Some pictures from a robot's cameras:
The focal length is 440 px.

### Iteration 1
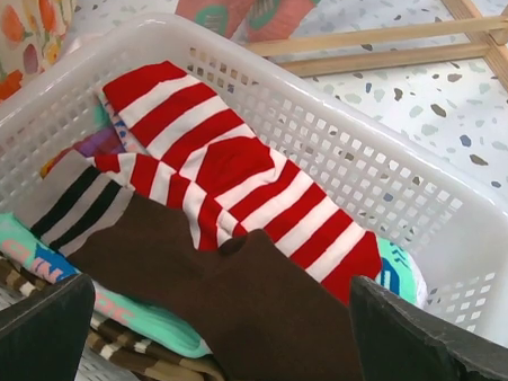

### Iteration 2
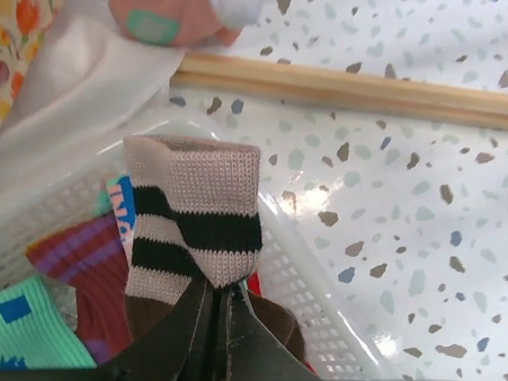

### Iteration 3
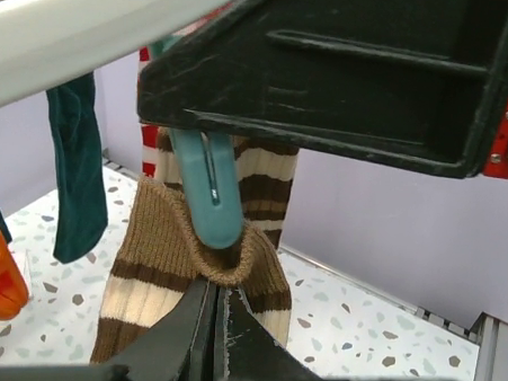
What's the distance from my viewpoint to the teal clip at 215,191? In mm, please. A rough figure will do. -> 122
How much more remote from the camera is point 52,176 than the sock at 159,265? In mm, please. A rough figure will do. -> 640
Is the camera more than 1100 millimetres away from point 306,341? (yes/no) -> no
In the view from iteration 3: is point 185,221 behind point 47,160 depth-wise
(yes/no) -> no
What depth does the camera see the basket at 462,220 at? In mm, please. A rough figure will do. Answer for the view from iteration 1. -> 319
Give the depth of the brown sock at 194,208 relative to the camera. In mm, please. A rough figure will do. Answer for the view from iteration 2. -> 132
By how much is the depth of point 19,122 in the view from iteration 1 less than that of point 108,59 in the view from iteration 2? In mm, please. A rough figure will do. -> 50
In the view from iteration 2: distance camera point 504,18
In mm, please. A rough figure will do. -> 507
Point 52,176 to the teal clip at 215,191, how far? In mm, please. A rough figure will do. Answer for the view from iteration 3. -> 744
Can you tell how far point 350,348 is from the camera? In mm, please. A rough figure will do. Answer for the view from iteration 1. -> 237
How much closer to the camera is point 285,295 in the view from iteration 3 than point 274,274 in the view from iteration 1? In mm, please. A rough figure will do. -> 127
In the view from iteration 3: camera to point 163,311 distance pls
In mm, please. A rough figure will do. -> 136
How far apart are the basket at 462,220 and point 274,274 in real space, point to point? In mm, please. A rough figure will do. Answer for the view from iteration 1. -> 152
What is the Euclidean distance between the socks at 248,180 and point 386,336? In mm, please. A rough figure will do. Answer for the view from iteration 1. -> 245
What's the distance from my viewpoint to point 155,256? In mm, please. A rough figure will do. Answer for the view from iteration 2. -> 158
